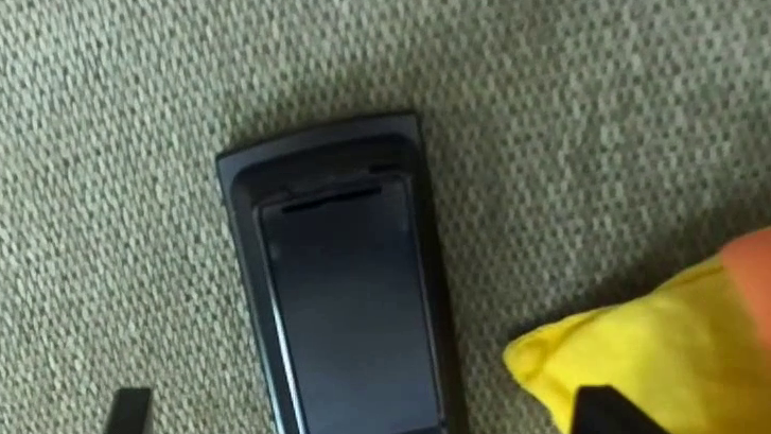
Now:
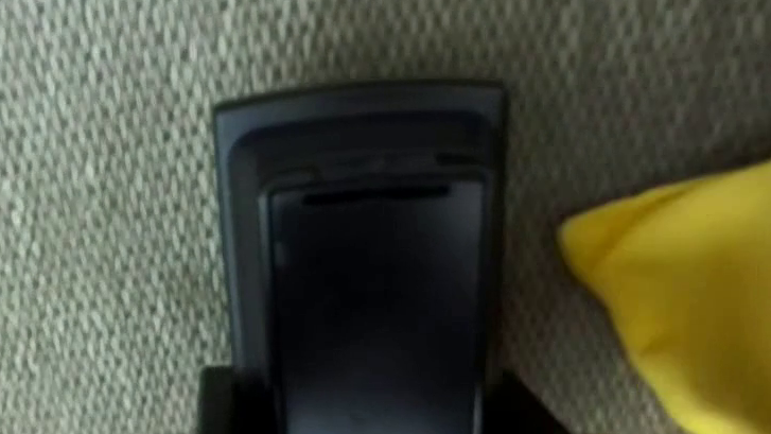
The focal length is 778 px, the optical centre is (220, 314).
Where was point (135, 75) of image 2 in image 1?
[161, 256]
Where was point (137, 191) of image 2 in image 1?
[168, 339]
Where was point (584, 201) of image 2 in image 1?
[513, 326]
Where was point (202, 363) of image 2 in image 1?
out of view
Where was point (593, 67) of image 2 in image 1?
[499, 226]
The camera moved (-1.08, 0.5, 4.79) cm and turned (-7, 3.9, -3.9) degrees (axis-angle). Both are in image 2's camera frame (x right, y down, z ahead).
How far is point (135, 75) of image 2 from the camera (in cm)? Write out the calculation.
In image 1: (161, 256)
Lens distortion: small
Without the rotation = (161, 256) rotated by (7, -3.9, 3.9) degrees = (113, 152)
Shift in y = 152 - 75 = 77 px
Pixels from centre = 152 - 314 = -162 px
Depth = (focal length * move down - pixels from centre * move ahead) / shift = (778 * 0.5 - (-162) * 4.79) / 77 = (389 - (-775.98)) / 77 = 1164.98 / 77 = 15.1 cm
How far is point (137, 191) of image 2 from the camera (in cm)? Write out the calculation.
In image 1: (168, 339)
Lens distortion: small
Without the rotation = (168, 339) rotated by (7, -3.9, 3.9) degrees = (116, 238)
Shift in y = 238 - 191 = 47 px
Pixels from centre = 238 - 314 = -76 px
Depth = (focal length * move down - pixels from centre * move ahead) / shift = (778 * 0.5 - (-76) * 4.79) / 47 = (389 - (-364.04)) / 47 = 753.04 / 47 = 16.0 cm
